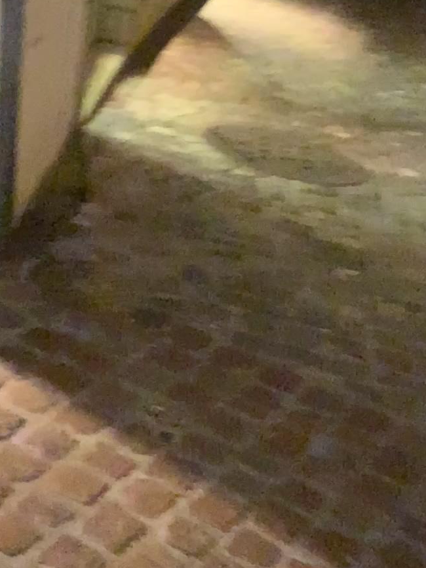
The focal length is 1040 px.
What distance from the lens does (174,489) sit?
1.92 metres

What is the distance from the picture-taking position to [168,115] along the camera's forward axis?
430 centimetres

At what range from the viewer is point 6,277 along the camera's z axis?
8.25ft

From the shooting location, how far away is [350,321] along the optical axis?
8.96ft

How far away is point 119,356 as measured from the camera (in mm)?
2296

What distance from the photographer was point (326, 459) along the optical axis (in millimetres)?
2105

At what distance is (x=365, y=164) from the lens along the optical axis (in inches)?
168

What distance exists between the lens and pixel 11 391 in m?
2.09
